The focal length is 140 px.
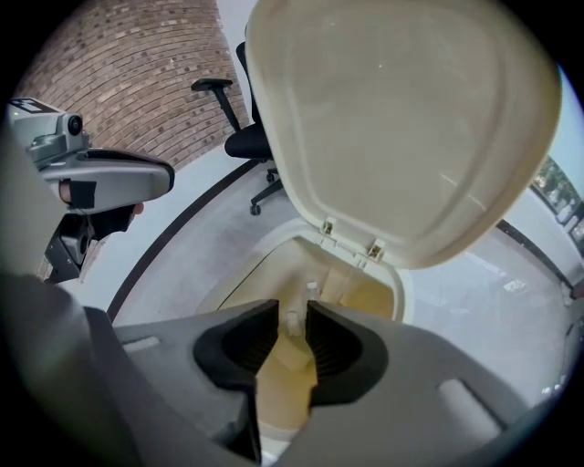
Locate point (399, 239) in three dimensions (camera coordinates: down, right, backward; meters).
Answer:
(0.006, 0.112, -0.126)

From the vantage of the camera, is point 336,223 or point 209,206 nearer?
point 336,223

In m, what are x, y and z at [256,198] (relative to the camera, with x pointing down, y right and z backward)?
(-0.208, -0.222, -0.787)

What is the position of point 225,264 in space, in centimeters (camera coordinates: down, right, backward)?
(16.4, -36.6, -68.2)

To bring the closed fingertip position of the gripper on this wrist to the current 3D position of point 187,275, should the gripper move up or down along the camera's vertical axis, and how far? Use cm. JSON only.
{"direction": "down", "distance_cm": 19.4}

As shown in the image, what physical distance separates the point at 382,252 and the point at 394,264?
0.068ft

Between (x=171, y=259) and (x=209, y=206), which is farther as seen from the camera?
(x=209, y=206)

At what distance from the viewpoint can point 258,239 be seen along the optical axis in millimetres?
749

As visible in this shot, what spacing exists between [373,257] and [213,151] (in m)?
1.32

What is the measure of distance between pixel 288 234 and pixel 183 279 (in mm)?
823

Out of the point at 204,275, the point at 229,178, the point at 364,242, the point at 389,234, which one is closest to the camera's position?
the point at 389,234

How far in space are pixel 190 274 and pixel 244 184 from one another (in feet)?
2.70

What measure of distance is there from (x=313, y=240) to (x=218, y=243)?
0.75 metres

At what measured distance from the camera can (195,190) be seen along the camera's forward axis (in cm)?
93.2

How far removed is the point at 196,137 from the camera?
79.5 cm

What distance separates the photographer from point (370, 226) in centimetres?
14.3

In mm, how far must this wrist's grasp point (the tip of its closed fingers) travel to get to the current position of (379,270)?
120

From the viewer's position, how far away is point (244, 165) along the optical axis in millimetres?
1228

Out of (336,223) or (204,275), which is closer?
(336,223)

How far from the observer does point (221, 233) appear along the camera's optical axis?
817 mm

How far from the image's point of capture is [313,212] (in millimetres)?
186

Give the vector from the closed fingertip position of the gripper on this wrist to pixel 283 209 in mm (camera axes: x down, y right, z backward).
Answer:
(-206, -63, -756)

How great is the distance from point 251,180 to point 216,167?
1.057 feet

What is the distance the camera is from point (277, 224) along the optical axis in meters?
0.79

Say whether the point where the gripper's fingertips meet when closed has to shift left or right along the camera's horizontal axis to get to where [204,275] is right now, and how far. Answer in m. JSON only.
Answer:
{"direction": "left", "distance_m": 0.480}

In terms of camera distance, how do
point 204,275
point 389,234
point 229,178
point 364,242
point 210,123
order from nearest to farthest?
point 389,234 → point 364,242 → point 204,275 → point 210,123 → point 229,178

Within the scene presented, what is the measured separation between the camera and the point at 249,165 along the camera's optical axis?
1.28 metres
